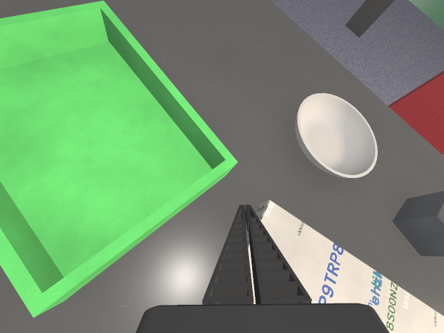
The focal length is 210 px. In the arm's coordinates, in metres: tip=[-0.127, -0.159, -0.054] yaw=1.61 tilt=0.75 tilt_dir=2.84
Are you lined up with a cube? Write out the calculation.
Cube: pixel (436, 224)
Going straight down, the gripper lands at: (240, 210)
Offset right in the image ~ 0.181 m
Offset up in the image ~ -0.012 m
Image right, in the arm's axes = (cos(yaw), sin(yaw)) = (cos(1.61), sin(1.61)) = (-0.039, 0.999)
Image up, in the arm's axes = (-sin(yaw), cos(yaw)) = (-0.999, -0.039)
Move = offset right * image right + offset up * image up = 0.181 * (-0.039, 0.999) + (-0.012) * (-0.999, -0.039) = (0.005, 0.181) m
Goal = tip + move = (-0.127, -0.159) + (0.005, 0.181) = (-0.122, 0.022) m
Length of the move = sqrt(0.005**2 + 0.181**2) = 0.181 m
Lined up (within 0.02 m)? 0.181 >= 0.02, so no
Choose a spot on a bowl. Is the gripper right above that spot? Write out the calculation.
Bowl: pixel (335, 136)
Going straight down, the gripper lands at: (240, 210)
Offset right in the image ~ 0.120 m
Offset up in the image ~ 0.090 m
Image right, in the arm's axes = (cos(yaw), sin(yaw)) = (cos(1.61), sin(1.61)) = (-0.039, 0.999)
Image up, in the arm's axes = (-sin(yaw), cos(yaw)) = (-0.999, -0.039)
Move = offset right * image right + offset up * image up = 0.120 * (-0.039, 0.999) + 0.090 * (-0.999, -0.039) = (-0.095, 0.116) m
Goal = tip + move = (-0.127, -0.159) + (-0.095, 0.116) = (-0.222, -0.043) m
Length of the move = sqrt((-0.095)**2 + 0.116**2) = 0.150 m
Lined up (within 0.02 m)? 0.150 >= 0.02, so no
